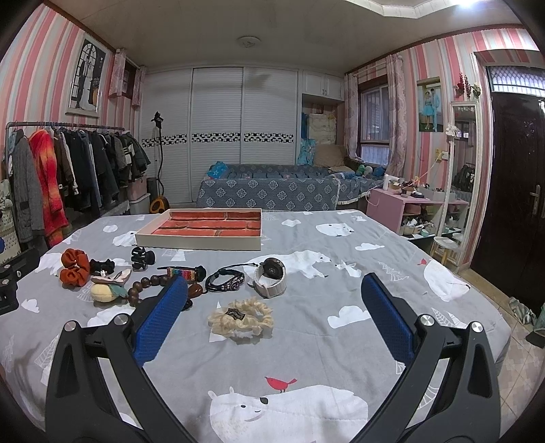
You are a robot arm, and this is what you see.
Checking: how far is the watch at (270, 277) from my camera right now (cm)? ~37.9 cm
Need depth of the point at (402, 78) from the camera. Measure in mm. ~1937 mm
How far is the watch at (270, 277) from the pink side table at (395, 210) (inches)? ~67.5 in
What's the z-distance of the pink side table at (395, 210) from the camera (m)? ~1.667 m
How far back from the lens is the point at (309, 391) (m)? ~0.160 m
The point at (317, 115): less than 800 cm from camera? yes
